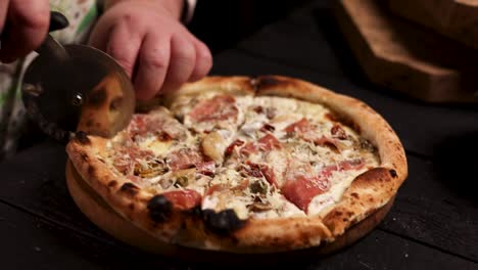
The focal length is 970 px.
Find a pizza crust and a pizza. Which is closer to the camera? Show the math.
Pizza crust: at (256, 229), depth: about 75.6 cm
Pizza: at (244, 165), depth: about 85.4 cm
Depths: 75.6 < 85.4
Closer to the camera: pizza crust
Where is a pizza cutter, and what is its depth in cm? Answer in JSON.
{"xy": [76, 89], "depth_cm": 86.7}
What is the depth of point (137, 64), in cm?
92.0
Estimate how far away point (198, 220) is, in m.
0.767
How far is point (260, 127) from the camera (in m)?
0.921
